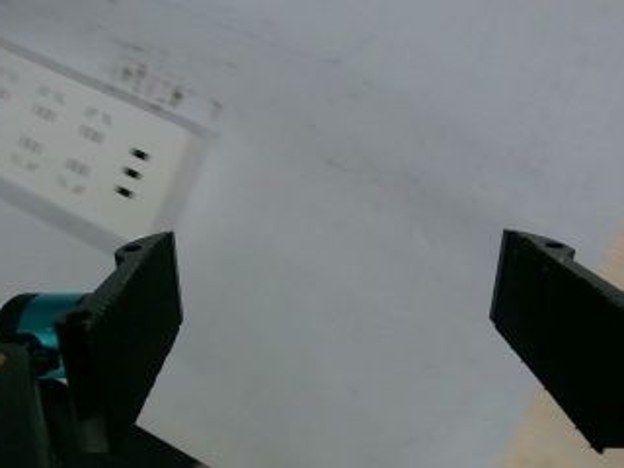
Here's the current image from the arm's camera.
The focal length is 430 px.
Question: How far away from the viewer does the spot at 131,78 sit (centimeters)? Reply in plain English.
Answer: In camera coordinates, the spot at 131,78 has a depth of 31.8 cm.

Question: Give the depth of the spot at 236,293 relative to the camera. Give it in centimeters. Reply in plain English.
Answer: In camera coordinates, the spot at 236,293 has a depth of 30.7 cm.

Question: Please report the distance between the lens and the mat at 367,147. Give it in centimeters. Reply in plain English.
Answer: The depth of the mat at 367,147 is 29.6 cm.

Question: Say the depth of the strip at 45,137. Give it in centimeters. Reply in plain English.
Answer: Looking through the camera, the strip at 45,137 is about 29.4 cm away.

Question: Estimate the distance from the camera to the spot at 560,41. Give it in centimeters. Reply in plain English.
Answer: In camera coordinates, the spot at 560,41 has a depth of 28.2 cm.

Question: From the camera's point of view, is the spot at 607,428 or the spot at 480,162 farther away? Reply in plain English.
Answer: In terms of distance to the camera, between the spot at 480,162 and the spot at 607,428 the larger belongs to the spot at 480,162.

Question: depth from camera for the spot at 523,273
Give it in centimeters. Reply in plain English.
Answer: Seen from the camera, the spot at 523,273 lies at a depth of 9.8 cm.

